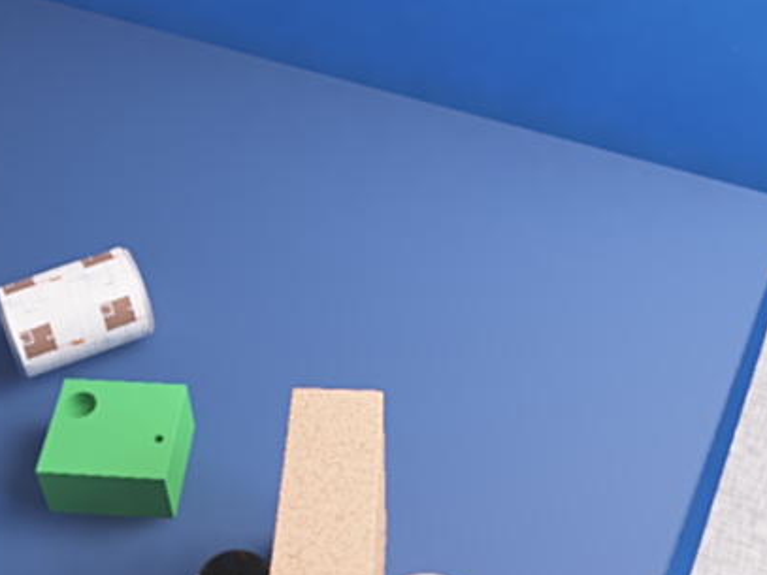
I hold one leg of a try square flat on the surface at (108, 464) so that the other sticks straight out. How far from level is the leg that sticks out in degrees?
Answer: 89
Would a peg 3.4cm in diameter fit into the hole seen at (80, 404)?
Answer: No
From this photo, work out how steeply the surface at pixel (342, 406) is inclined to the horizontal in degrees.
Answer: 0
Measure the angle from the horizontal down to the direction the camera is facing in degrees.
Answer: 47
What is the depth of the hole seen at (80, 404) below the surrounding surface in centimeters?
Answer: 1.4
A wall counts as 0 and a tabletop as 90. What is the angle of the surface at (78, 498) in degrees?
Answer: 0
